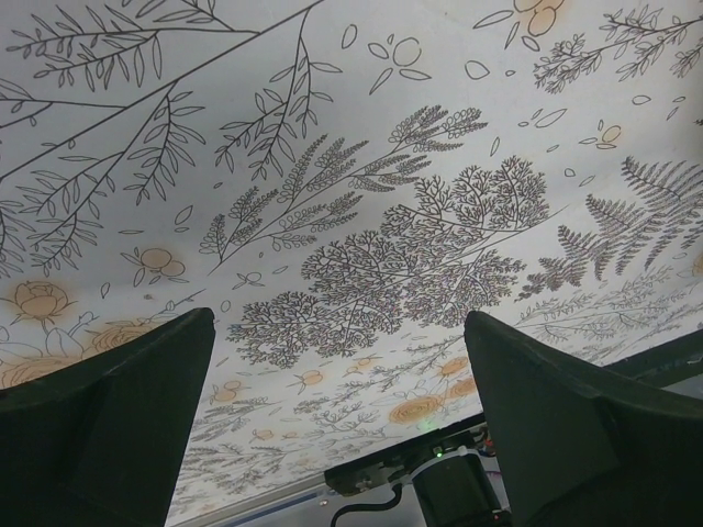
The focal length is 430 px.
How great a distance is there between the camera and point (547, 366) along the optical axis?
93 mm

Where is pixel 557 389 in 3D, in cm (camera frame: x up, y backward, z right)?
(-2.4, -8.6, 4.3)

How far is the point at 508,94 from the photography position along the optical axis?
5.46 inches

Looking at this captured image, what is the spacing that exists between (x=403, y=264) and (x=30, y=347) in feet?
0.509

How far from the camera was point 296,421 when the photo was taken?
0.274 m

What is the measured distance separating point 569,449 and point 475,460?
312 millimetres

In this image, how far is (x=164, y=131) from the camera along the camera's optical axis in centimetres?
12.0

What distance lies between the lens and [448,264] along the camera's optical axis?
0.641ft

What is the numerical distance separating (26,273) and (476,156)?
160 millimetres

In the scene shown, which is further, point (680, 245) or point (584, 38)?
point (680, 245)

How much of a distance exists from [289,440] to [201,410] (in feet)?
0.267

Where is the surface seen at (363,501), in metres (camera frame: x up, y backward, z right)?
(-0.223, -0.408, 0.019)

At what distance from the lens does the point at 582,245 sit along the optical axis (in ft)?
0.691

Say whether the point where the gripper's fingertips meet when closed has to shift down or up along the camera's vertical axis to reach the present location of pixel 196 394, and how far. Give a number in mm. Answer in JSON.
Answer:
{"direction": "down", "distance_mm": 21}

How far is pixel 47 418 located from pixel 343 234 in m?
0.115

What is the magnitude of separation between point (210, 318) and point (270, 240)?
35 mm

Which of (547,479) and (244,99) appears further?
(244,99)

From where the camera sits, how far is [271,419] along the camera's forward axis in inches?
10.42

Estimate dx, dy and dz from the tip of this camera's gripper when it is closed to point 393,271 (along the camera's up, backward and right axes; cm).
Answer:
(1.6, -4.0, 2.4)

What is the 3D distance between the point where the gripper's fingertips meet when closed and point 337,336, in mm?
68

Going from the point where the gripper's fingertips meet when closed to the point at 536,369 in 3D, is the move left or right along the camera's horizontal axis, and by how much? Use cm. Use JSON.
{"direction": "right", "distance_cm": 4.4}

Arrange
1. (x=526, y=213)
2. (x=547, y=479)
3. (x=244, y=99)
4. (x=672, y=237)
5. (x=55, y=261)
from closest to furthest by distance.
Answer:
1. (x=547, y=479)
2. (x=244, y=99)
3. (x=55, y=261)
4. (x=526, y=213)
5. (x=672, y=237)

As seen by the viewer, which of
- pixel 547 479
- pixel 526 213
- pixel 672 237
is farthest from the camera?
pixel 672 237

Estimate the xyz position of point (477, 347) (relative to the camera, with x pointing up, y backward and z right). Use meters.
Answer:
(-0.026, -0.137, 0.043)

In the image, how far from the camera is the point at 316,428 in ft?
0.954

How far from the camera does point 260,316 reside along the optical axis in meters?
0.190
